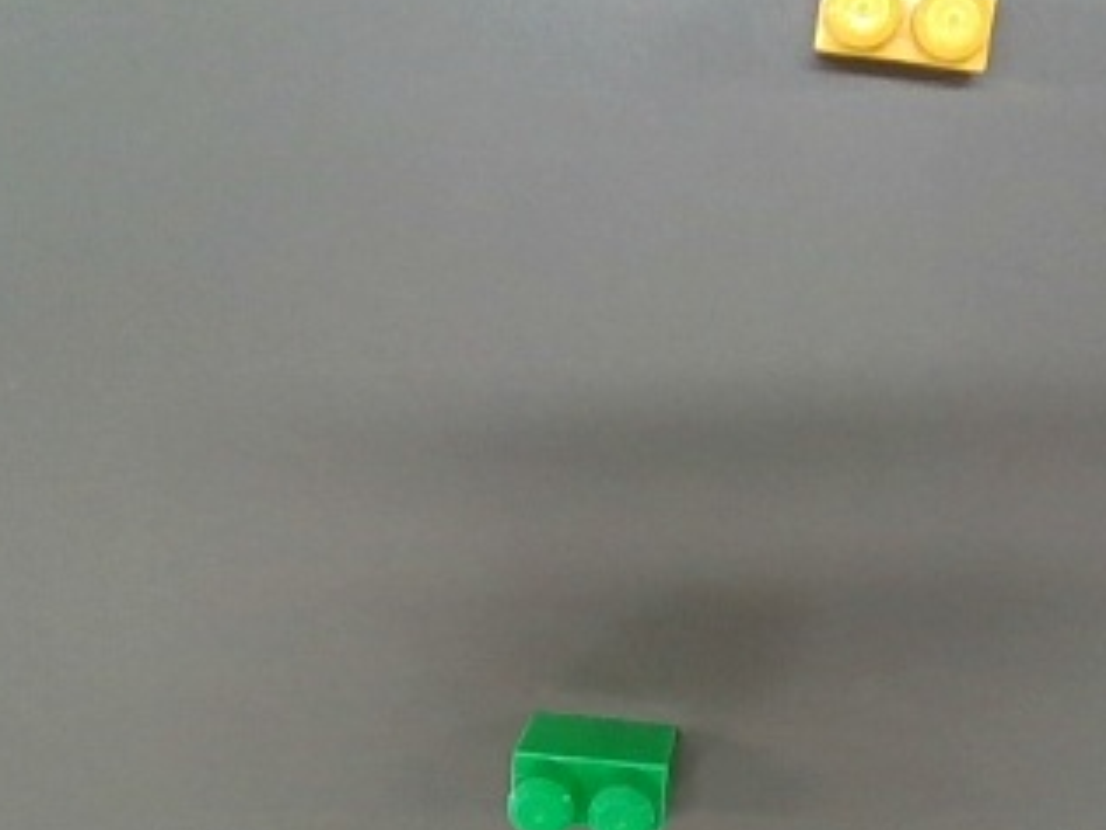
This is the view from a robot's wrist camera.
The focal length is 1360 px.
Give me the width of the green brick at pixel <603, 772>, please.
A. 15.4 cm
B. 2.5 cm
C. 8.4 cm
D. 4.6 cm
D. 4.6 cm
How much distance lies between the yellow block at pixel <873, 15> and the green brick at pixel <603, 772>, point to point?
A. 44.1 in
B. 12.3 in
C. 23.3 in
B. 12.3 in
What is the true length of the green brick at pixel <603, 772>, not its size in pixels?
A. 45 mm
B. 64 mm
B. 64 mm
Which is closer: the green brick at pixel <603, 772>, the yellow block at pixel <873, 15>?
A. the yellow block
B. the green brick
A. the yellow block
